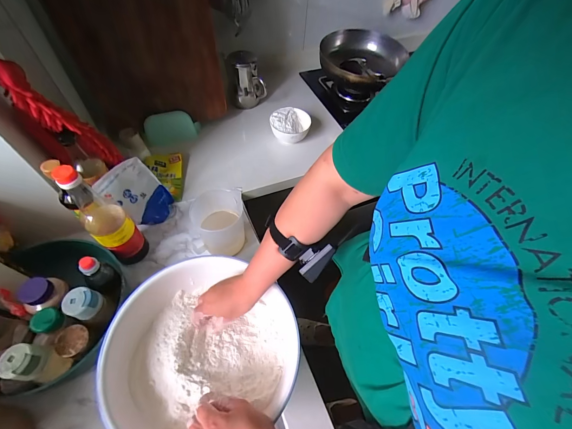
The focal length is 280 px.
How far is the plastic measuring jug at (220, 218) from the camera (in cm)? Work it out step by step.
Endpoints: (216, 189), (216, 255)
Real span: about 15.4 cm
Apparent span = 255 - 189 = 66 px
Distance = focal length * real span / apparent span = 280 * 15.4 / 66 = 65.3 cm
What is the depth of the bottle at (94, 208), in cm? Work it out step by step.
Endpoints: (53, 168), (143, 258)
Real span: about 25.6 cm
Apparent span = sqrt((143 - 53)^2 + (258 - 168)^2) = 127 px
Distance = focal length * real span / apparent span = 280 * 25.6 / 127 = 56.4 cm
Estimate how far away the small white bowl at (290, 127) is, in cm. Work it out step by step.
Endpoints: (269, 123), (311, 123)
Real span: about 13.9 cm
Apparent span = 311 - 269 = 42 px
Distance = focal length * real span / apparent span = 280 * 13.9 / 42 = 92.7 cm
